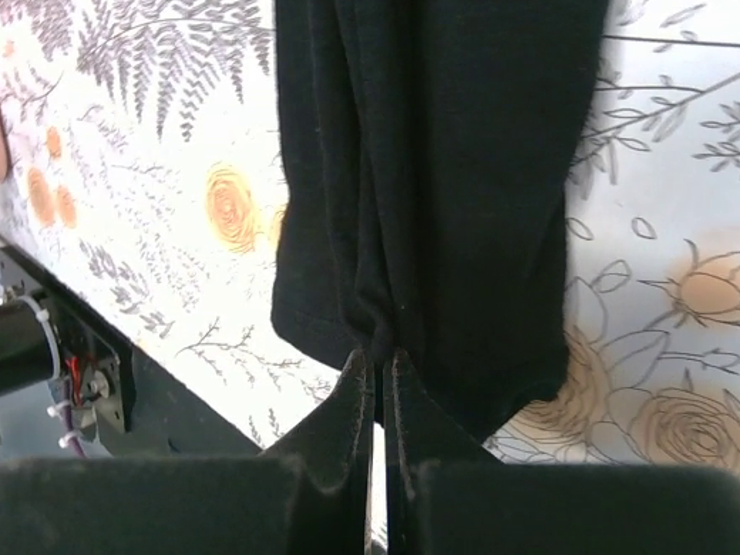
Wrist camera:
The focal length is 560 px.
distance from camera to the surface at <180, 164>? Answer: Depth: 0.256 m.
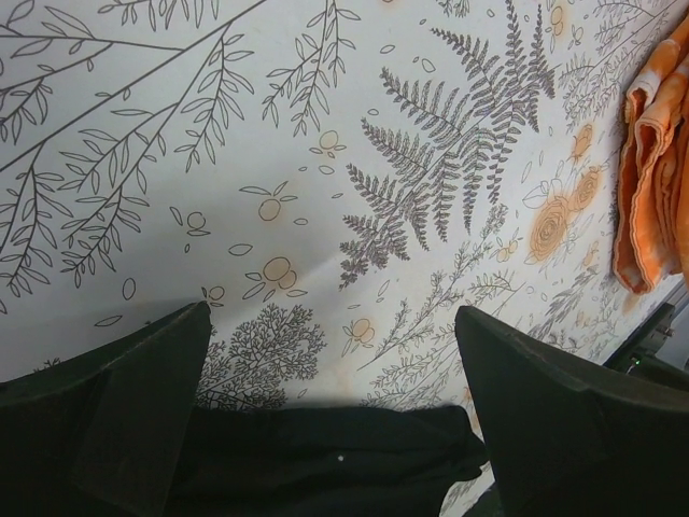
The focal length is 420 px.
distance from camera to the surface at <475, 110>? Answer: Depth: 0.193 m.
